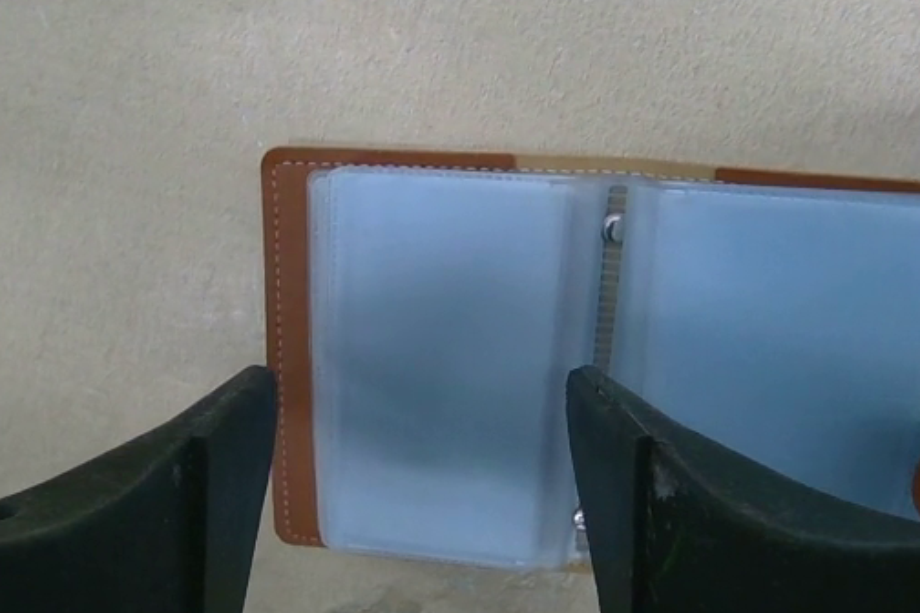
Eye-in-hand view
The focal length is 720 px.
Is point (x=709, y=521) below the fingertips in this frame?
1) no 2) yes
2)
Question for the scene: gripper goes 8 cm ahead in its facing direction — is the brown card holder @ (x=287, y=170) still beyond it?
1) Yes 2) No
2)
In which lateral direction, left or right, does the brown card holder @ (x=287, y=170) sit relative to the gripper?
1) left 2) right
1)
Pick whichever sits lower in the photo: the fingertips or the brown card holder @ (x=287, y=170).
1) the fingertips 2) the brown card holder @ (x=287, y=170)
1)
